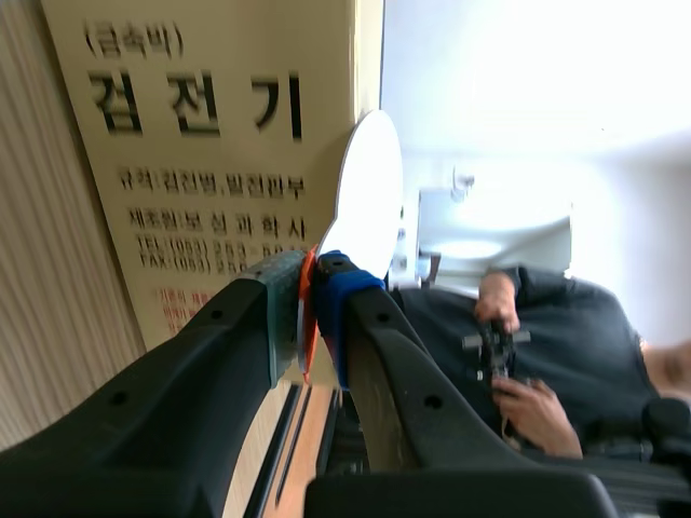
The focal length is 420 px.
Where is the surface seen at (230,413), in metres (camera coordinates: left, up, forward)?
(0.023, -0.030, 0.080)

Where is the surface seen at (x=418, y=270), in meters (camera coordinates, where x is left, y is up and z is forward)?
(-0.398, -0.086, 2.548)

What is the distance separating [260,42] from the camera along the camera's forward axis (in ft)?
0.415

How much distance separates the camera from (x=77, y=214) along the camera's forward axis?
157 millimetres

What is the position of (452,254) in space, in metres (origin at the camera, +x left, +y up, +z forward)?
(-0.769, 0.014, 3.230)

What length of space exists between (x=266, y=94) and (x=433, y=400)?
0.108m

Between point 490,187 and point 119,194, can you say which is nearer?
point 119,194

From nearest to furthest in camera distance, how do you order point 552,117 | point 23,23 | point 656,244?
point 23,23
point 552,117
point 656,244

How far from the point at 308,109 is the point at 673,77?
208.0 cm

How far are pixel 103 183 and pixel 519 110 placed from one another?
2.156 m

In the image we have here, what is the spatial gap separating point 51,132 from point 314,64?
95 millimetres

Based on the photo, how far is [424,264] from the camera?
2.577m

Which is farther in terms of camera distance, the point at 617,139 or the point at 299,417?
the point at 617,139

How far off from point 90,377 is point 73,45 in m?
0.123

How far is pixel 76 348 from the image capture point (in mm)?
161

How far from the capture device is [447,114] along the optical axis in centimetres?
211.7

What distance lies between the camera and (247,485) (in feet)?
1.215

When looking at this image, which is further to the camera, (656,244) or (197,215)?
(656,244)

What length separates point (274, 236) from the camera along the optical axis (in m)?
0.159

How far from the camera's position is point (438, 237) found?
10.014 feet

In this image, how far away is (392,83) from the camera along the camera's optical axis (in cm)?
189.7

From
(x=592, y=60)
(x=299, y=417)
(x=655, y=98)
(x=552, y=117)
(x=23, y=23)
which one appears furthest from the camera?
(x=552, y=117)

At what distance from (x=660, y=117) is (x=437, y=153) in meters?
1.106
